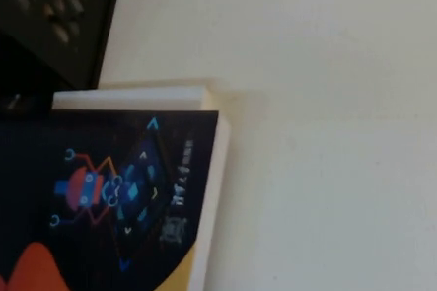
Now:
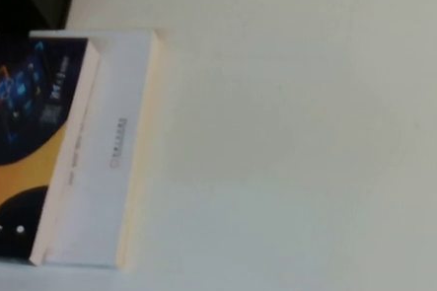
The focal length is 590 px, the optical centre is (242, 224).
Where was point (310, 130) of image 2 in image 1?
[422, 234]
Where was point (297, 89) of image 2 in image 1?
[401, 166]
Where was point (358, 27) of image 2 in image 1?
out of view
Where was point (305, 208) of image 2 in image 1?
out of view
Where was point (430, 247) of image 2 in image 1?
out of view
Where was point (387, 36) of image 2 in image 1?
out of view
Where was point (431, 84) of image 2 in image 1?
out of view
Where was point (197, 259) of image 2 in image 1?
out of view
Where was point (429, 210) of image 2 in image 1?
out of view
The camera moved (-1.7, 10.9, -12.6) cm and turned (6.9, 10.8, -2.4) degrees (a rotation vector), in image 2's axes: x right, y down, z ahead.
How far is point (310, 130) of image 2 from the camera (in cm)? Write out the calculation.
In image 1: (422, 234)
Lens distortion: small
Corrected for the turn = (422, 234) rotated by (-6.9, -10.8, 2.4) degrees = (305, 309)
Shift in y = 309 - 130 = 179 px
Pixels from centre = 309 - 224 = 85 px
Depth = (focal length * move down - pixels from centre * move ahead) / shift = (590 * 10.9 - 85 * (-12.6)) / 179 = (6431 - (-1071)) / 179 = 7502 / 179 = 41.9 cm
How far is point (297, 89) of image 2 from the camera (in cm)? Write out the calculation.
In image 1: (401, 166)
Lens distortion: small
Corrected for the turn = (401, 166) rotated by (-6.9, -10.8, 2.4) degrees = (286, 242)
Shift in y = 242 - 89 = 153 px
Pixels from centre = 242 - 224 = 18 px
Depth = (focal length * move down - pixels from centre * move ahead) / shift = (590 * 10.9 - 18 * (-12.6)) / 153 = (6431 - (-226.8)) / 153 = 6657.8 / 153 = 43.5 cm
